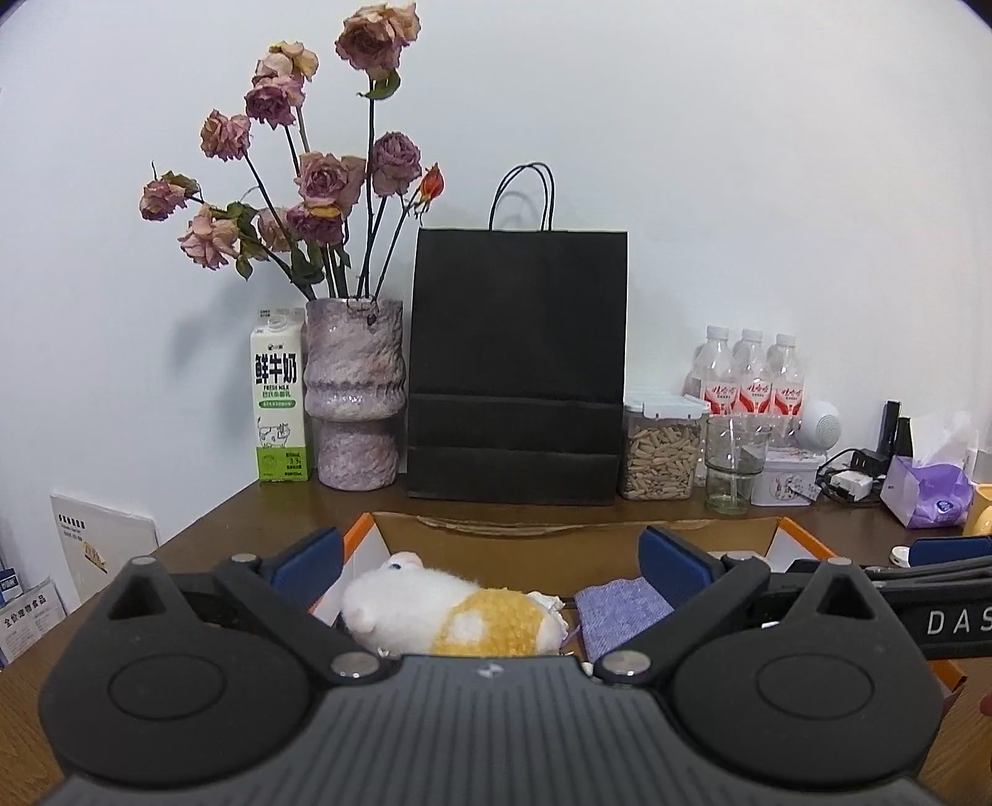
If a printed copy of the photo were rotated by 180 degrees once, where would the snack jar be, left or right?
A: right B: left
B

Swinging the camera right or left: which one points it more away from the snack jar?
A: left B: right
A

